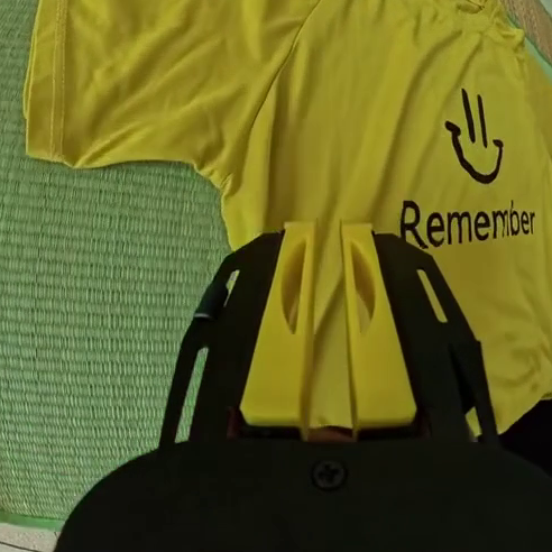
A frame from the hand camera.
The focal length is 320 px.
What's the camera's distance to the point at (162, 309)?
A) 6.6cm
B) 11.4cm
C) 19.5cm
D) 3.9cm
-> C
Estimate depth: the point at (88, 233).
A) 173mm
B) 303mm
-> A
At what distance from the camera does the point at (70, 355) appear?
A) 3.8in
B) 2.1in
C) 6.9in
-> C
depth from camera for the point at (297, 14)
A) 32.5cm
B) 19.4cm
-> B
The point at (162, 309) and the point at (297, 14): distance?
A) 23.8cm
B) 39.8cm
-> A
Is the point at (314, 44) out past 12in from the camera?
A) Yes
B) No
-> B
